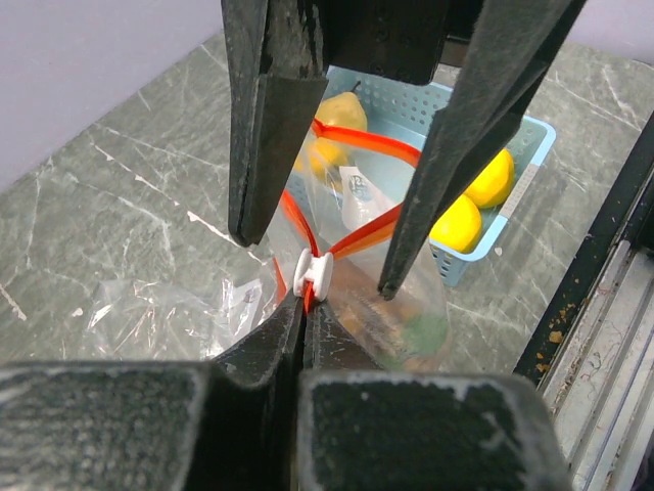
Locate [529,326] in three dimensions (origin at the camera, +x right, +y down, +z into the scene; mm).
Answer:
(214, 82, 416)

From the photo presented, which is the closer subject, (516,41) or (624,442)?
(516,41)

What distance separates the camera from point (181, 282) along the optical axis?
1.578 feet

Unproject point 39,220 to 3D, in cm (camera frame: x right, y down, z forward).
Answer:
(-40.0, -3.9, 55.2)

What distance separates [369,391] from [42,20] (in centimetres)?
69.8

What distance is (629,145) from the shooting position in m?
0.526

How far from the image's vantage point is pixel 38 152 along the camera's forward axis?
60.5cm

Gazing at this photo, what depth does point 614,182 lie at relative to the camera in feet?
1.637

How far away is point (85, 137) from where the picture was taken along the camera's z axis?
63.2 cm

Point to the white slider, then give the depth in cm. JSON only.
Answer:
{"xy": [313, 278], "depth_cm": 12.2}

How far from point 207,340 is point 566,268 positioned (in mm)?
408

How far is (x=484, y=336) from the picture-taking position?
0.416 metres

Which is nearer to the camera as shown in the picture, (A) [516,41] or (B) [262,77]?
(A) [516,41]

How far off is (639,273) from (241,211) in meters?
0.484

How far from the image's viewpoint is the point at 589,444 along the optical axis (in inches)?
14.05

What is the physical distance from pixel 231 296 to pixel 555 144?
1.543 ft

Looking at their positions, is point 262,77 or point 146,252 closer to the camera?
point 262,77

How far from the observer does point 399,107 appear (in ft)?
1.822
